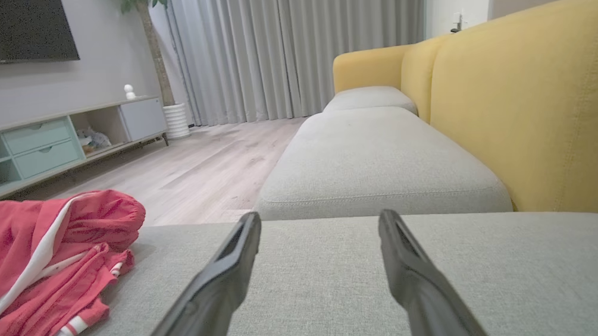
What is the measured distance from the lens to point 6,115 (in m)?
2.02

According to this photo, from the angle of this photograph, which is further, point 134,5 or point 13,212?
point 134,5

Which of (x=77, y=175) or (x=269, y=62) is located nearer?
(x=77, y=175)

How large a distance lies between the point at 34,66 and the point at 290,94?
7.736 feet

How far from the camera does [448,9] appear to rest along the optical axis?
2.22m

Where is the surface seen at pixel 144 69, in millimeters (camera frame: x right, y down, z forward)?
(-1629, -1034, 3294)

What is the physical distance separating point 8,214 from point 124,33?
3354 mm

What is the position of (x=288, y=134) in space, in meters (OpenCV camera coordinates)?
(-0.099, -0.313, 2.857)

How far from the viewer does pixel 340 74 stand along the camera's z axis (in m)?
2.82

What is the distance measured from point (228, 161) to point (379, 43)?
2250 mm

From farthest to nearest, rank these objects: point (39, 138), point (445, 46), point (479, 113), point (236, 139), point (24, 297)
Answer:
point (236, 139)
point (39, 138)
point (445, 46)
point (479, 113)
point (24, 297)

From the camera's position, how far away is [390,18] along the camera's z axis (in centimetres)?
326.3

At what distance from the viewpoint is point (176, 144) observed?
3.12 m

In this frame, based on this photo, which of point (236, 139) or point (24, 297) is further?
point (236, 139)

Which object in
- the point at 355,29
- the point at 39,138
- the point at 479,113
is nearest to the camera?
the point at 479,113

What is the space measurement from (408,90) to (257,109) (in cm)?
223.7

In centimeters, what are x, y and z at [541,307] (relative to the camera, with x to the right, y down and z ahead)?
(21.1, 12.0, 22.8)

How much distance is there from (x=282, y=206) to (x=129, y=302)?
37.3cm

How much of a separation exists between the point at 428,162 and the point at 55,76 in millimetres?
2849

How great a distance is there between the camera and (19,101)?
210.8 cm

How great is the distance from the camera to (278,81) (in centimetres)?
371.6

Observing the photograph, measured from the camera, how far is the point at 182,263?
0.37 metres

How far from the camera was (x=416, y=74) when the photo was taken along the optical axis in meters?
1.75
